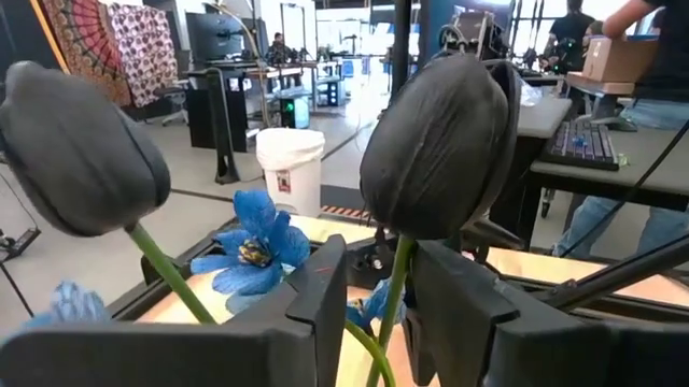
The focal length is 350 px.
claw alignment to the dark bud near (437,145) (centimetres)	right 1.2 and up 3.8
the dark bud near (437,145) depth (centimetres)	8.4
